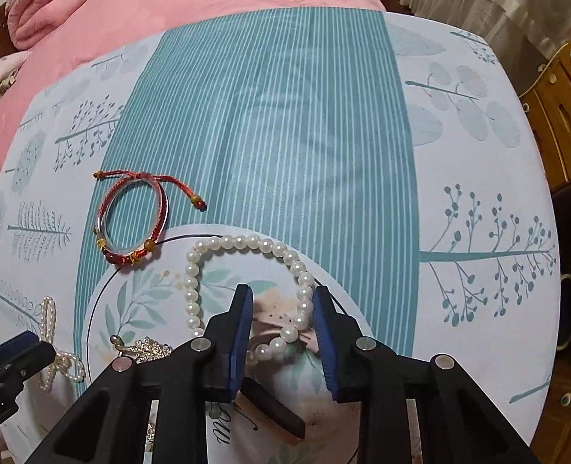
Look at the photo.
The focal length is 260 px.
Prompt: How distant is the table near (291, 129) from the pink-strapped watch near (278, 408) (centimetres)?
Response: Approximately 16.4 cm

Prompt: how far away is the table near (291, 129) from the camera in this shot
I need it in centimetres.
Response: Approximately 15.7 cm

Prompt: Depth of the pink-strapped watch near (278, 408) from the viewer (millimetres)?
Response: Approximately 118 mm

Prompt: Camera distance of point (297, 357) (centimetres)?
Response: Approximately 12.7 cm

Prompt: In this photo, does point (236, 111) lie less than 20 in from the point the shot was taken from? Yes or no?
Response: Yes

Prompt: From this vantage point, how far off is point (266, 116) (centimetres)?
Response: Approximately 16.2 cm

